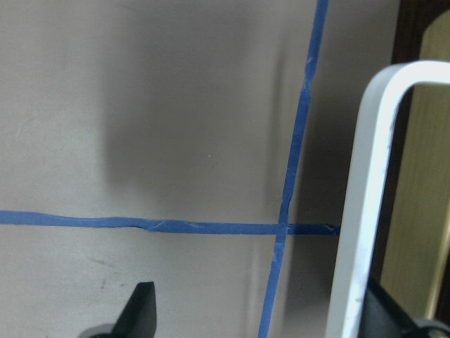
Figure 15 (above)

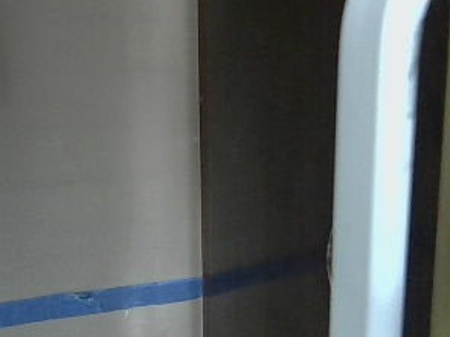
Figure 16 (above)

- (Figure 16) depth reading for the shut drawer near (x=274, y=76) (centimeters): 21.5
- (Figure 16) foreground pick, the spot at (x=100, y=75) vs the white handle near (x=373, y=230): white handle near (x=373, y=230)
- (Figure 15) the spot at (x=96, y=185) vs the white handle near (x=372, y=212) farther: spot at (x=96, y=185)
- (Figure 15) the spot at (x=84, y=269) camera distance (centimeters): 25.4
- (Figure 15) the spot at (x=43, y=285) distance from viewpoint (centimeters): 24.8
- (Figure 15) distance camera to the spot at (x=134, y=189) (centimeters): 25.2
